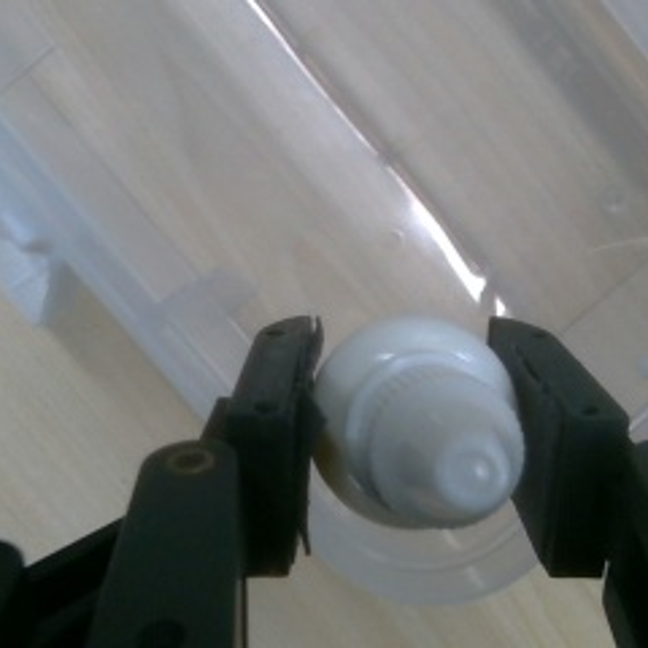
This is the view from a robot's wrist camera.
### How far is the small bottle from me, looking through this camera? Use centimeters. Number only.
7.1

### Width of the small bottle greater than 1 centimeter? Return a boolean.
true

